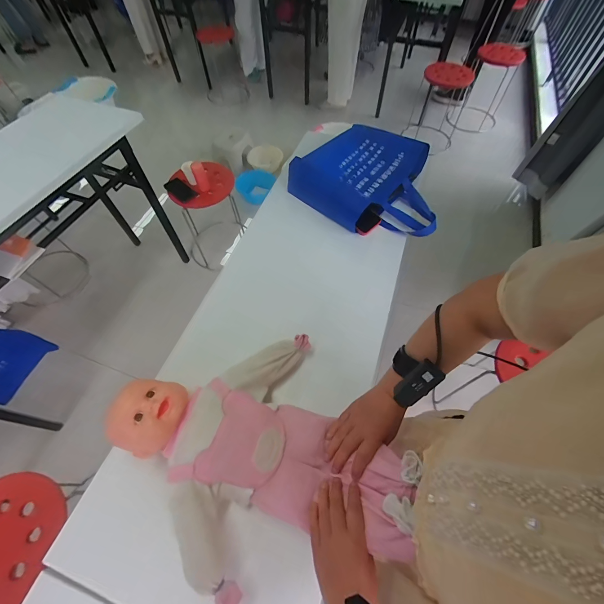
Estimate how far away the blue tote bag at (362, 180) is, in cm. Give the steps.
Edges: (288, 168), (423, 168)
True span ≈ 36.5 cm
Apparent span = 423 - 288 = 135 px
Focal length ≈ 290 px
Distance = focal length * true span / apparent span = 290 * 36.5 / 135 = 78.4 cm
